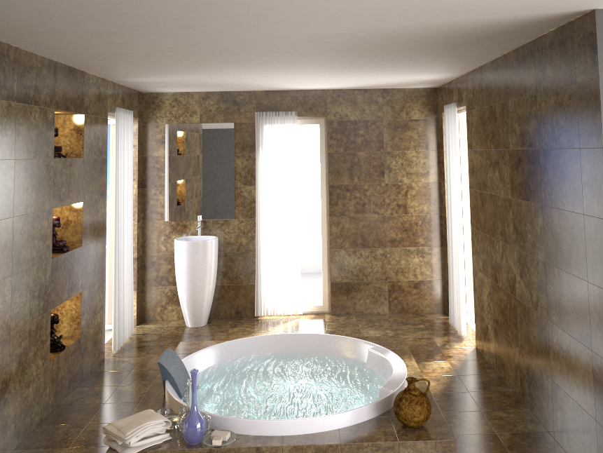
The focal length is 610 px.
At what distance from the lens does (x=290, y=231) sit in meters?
6.87

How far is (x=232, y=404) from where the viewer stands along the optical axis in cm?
454

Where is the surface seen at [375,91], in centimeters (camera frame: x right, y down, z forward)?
(84, -151, 671)

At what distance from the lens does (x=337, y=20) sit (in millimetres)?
3114

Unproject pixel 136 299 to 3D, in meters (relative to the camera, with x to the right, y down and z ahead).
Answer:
(-1.75, 0.74, 6.81)

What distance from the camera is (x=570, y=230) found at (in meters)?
3.49

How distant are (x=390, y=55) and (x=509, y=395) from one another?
2.63m

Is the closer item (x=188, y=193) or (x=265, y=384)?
(x=265, y=384)

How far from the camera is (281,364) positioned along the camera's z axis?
5.27 meters

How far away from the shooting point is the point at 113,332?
19.5 ft

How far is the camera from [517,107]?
4.17 meters

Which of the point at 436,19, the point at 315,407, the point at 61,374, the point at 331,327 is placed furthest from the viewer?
the point at 331,327

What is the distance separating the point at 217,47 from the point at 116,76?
1809 mm

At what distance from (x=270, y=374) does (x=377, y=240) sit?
236 centimetres

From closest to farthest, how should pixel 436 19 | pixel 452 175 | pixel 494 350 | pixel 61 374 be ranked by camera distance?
pixel 436 19
pixel 61 374
pixel 494 350
pixel 452 175

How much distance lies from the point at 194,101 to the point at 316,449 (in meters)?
4.15

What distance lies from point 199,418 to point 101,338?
7.22 feet

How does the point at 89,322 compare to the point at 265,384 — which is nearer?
the point at 265,384

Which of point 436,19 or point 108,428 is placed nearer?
point 436,19

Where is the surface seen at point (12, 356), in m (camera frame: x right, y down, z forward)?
(-1.78, 0.77, 4.07)

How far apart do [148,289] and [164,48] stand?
12.0 ft

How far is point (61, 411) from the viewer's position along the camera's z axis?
15.5 feet

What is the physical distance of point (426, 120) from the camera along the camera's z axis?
6.74 m
